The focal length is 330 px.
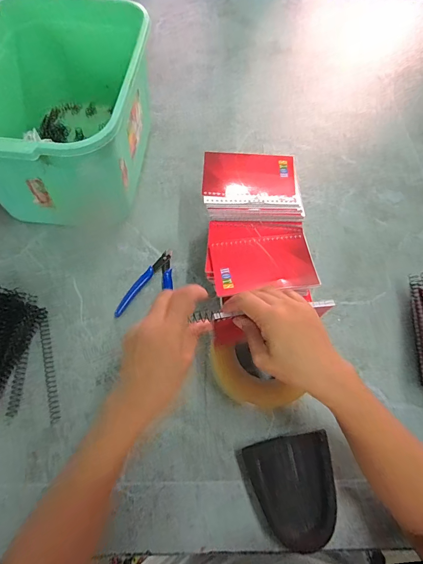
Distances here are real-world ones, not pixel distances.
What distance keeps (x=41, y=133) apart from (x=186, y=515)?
0.660 m

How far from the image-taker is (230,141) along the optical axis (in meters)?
0.632

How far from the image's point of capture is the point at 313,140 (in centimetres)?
64.3

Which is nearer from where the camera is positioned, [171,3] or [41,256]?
[41,256]

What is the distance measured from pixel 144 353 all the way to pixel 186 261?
24.3 centimetres

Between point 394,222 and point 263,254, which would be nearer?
point 263,254

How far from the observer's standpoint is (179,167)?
599 mm

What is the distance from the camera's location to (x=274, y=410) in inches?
17.03

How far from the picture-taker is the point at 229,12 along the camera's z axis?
0.834m

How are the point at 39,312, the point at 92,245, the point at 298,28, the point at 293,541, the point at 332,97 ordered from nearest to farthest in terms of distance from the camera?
the point at 293,541 < the point at 39,312 < the point at 92,245 < the point at 332,97 < the point at 298,28

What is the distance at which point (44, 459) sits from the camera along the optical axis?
0.399 metres

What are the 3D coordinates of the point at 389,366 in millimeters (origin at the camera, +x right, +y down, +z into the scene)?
(245, 115, 461)

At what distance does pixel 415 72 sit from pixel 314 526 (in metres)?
0.940

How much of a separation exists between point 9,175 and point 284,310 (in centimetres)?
38.4

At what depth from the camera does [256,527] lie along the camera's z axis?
381 mm

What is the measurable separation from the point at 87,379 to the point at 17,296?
6.29 inches

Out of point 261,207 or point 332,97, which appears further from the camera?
point 332,97

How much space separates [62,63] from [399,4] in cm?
97.5

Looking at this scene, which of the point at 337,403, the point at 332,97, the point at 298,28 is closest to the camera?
the point at 337,403

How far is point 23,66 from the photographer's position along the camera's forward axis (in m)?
0.554

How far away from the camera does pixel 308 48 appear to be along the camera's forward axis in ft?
2.590

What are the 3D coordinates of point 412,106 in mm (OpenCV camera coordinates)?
(437, -383, 702)

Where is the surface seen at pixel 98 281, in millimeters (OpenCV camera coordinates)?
(-171, -2, 497)
